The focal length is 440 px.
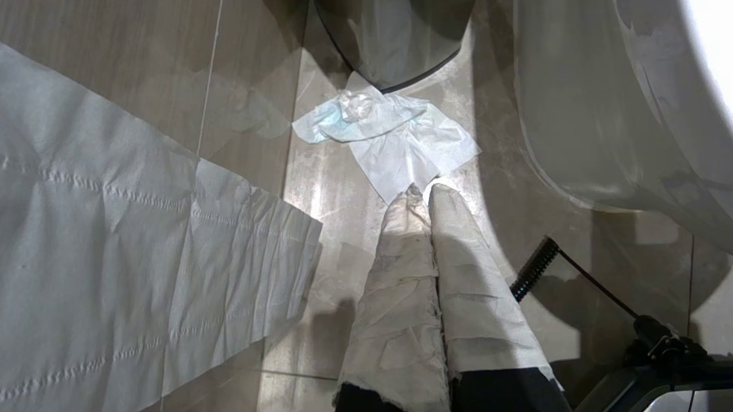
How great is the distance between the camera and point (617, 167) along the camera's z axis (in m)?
0.526

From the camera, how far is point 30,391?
11.3 cm

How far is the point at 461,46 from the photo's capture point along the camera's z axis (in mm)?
712

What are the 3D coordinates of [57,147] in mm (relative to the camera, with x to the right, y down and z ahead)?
(-83, -16, 119)

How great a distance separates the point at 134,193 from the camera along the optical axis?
153 mm

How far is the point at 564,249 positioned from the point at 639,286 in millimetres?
132

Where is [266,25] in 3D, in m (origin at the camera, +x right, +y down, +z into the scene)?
(-0.130, -0.232, 0.572)

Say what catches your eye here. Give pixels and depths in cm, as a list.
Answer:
- crumpled tissue (389, 139): 70.2 cm

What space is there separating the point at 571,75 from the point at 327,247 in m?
0.423

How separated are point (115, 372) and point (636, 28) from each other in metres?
0.367

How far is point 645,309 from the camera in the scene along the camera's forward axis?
647 millimetres

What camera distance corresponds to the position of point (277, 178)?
2.228ft

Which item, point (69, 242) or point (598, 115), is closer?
point (69, 242)

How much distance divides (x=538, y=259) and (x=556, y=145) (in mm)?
178

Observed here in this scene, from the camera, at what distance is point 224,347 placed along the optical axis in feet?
0.824

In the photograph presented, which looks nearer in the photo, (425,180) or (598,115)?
(598,115)

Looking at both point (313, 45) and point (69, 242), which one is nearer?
point (69, 242)

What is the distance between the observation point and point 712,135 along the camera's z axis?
0.249 meters
